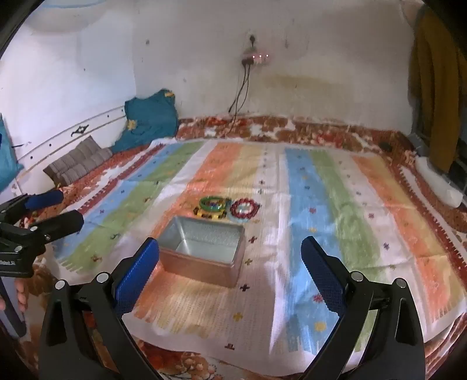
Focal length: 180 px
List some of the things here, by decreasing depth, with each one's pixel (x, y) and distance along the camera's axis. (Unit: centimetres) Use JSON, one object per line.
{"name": "teal pillow", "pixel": [155, 116], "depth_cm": 103.5}
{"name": "green bracelet", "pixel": [209, 204], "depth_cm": 46.6}
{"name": "red beaded bracelet", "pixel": [255, 206], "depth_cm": 45.1}
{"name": "metal loaf pan", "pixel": [202, 250], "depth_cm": 34.5}
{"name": "striped cloth", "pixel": [275, 321], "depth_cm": 20.5}

